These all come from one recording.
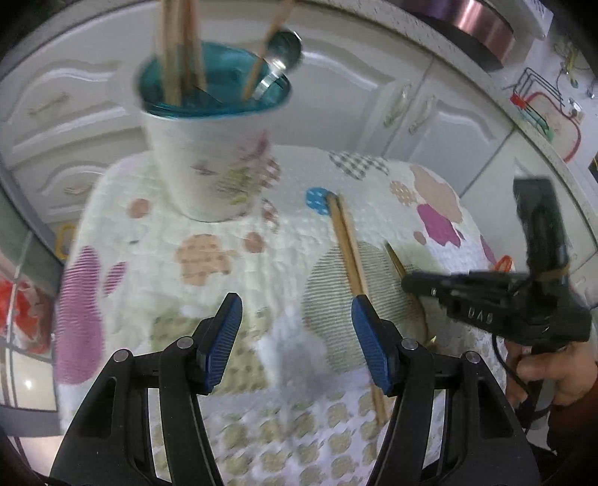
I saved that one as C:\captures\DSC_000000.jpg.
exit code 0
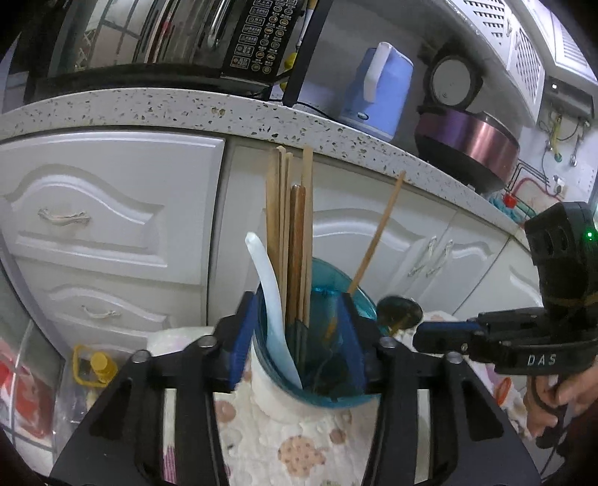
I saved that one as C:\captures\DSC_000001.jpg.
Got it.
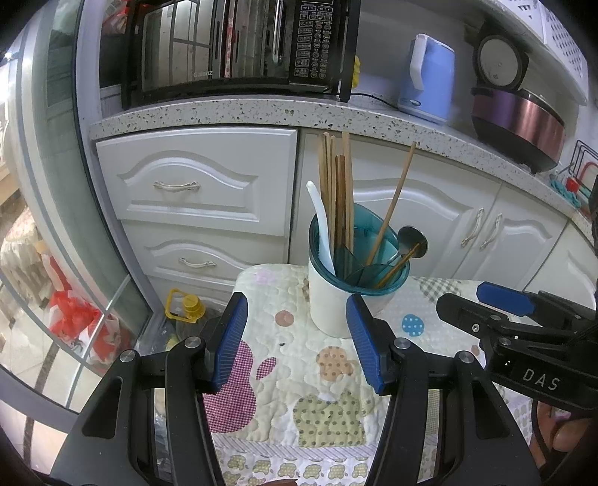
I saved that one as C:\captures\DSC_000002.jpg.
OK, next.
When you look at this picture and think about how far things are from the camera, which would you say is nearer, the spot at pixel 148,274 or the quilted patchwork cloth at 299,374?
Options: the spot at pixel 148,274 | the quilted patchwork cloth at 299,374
the quilted patchwork cloth at 299,374
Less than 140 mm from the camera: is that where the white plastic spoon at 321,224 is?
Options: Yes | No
No
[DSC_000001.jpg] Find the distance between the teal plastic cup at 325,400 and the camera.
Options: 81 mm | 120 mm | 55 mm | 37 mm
120 mm
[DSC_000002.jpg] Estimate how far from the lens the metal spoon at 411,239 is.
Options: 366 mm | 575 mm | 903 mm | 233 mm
233 mm
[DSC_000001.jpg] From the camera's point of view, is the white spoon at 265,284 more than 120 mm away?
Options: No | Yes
Yes
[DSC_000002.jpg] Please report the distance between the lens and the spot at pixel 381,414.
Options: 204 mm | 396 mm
204 mm
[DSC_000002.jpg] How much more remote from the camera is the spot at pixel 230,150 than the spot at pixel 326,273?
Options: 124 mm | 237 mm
124 mm
